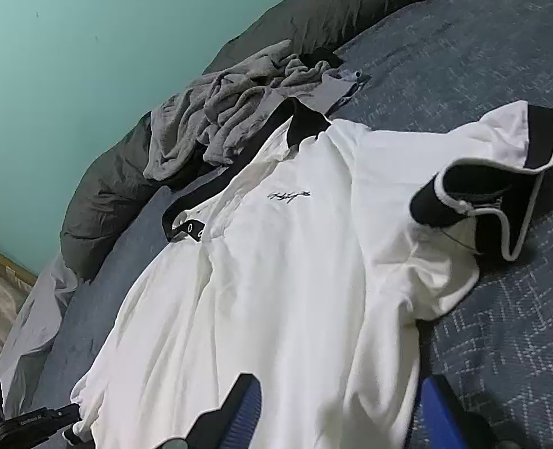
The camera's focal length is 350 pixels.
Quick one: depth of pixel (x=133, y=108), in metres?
1.176
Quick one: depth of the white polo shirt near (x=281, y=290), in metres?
0.215
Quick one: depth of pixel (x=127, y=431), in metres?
0.252
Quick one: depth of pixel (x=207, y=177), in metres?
0.644
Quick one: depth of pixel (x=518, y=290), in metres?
0.116
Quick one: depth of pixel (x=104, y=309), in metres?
0.635
